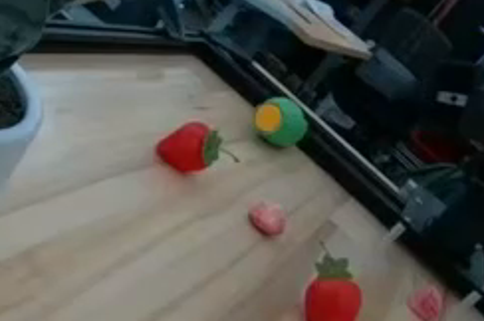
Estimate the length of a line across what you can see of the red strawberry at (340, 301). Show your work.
Physical size ≈ 3.8 cm
Edges: (308, 289), (360, 309)
Size in pixels = √((360 - 308)² + (309 - 289)²) = 56 px
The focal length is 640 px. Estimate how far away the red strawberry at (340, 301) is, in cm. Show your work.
Depth = focal length · physical size / size in pixels = 640 · 3.8 / 56 = 43.4 cm
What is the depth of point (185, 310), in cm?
37.2
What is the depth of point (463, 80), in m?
0.547
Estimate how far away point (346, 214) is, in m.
0.668
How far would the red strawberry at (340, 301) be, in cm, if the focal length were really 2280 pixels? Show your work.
Depth = focal length · physical size / size in pixels = 2280 · 3.8 / 56 = 154.7 cm
